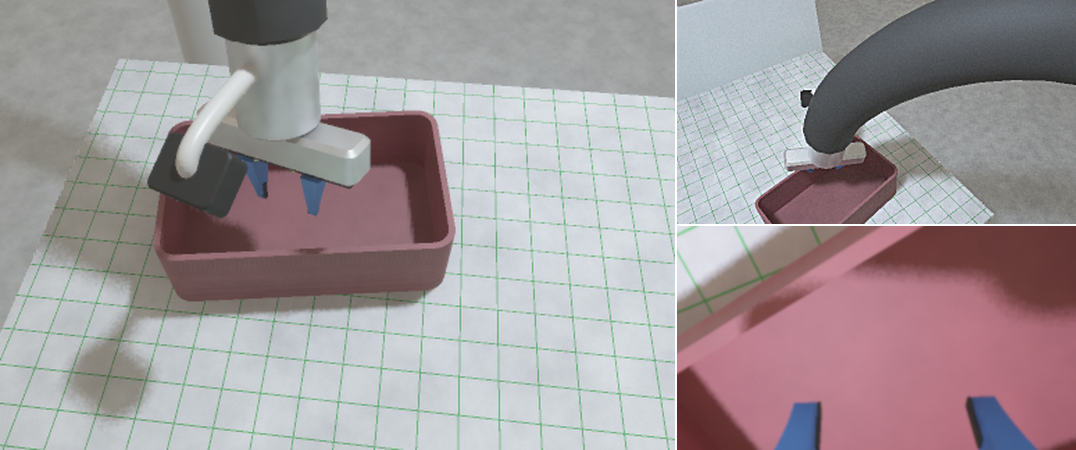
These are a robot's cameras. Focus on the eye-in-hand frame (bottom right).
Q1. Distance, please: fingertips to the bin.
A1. The distance from the fingertips to the bin is 8.0 cm.

